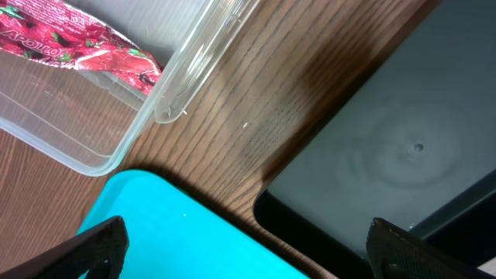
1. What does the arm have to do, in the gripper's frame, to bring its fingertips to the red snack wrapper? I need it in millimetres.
left: 148 mm, up: 64 mm, forward: 133 mm
